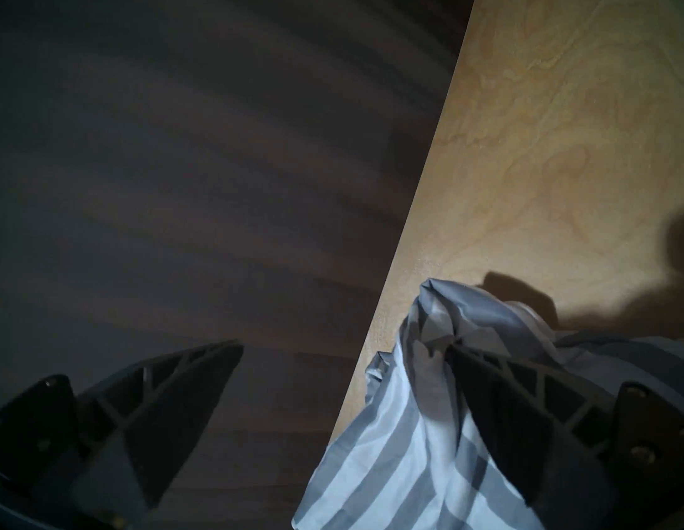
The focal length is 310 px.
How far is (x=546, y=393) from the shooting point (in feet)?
0.23

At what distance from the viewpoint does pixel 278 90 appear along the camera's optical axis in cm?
64.7

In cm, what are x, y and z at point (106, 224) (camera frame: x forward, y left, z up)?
(55.7, 47.1, 8.0)

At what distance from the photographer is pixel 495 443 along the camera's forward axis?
0.252 ft

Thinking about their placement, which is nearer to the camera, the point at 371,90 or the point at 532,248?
the point at 532,248

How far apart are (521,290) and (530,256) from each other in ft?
0.07

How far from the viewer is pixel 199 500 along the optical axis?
0.80m

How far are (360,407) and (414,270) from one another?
12.7 centimetres

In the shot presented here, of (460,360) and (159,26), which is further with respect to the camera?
(159,26)

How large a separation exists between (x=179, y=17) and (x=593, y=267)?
0.78 m

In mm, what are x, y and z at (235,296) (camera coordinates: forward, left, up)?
(717, 254, -76)

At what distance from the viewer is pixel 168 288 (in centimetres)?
64.2

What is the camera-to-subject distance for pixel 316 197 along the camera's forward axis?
748 millimetres

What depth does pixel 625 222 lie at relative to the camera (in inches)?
5.00

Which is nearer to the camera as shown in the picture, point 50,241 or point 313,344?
point 50,241

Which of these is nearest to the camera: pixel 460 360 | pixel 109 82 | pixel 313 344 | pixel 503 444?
pixel 503 444

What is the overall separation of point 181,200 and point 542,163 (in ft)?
2.10

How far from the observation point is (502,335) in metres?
0.13

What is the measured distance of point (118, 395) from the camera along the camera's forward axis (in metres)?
0.07

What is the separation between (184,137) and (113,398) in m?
0.66

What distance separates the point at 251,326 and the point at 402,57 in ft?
2.65

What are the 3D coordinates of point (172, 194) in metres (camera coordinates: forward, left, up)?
(0.603, 0.349, 0.145)

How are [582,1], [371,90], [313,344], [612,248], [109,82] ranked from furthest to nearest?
[313,344] → [371,90] → [109,82] → [582,1] → [612,248]
